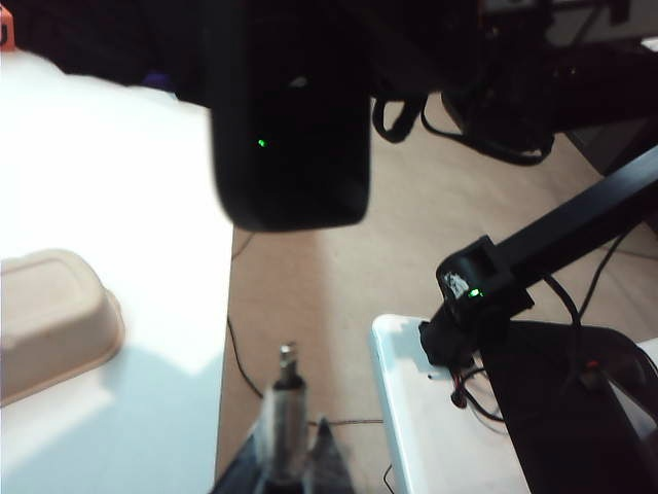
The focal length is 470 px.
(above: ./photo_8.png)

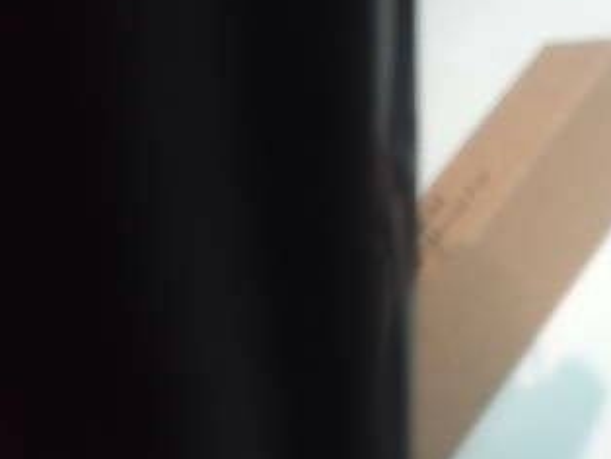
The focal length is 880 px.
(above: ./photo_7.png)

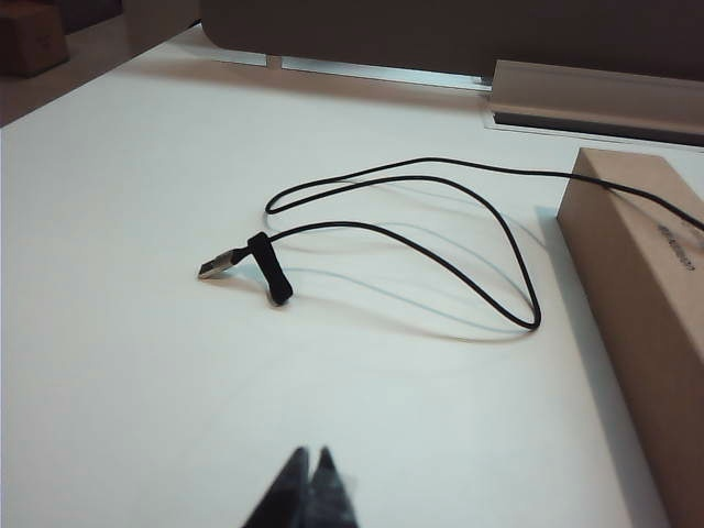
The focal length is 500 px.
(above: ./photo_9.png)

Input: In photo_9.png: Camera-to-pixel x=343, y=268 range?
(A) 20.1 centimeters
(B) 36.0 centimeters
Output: (B) 36.0 centimeters
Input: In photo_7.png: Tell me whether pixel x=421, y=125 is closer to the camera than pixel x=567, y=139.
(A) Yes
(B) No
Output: (B) No
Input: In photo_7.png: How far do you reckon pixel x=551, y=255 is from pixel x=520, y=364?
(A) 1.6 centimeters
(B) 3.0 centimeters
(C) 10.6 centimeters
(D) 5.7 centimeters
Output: (D) 5.7 centimeters
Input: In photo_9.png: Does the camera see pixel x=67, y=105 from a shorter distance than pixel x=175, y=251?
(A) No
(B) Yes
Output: (A) No
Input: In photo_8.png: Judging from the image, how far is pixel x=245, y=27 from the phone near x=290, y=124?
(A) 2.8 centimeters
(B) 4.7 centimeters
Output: (A) 2.8 centimeters
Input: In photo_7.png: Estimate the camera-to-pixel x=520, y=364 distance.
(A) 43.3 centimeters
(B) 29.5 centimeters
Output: (A) 43.3 centimeters
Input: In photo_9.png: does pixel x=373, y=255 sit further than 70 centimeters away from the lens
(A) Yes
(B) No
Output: (B) No
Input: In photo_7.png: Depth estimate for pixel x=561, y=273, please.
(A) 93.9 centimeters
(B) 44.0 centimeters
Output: (B) 44.0 centimeters
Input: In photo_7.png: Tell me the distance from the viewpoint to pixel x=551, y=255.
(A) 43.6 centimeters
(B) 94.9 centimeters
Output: (A) 43.6 centimeters
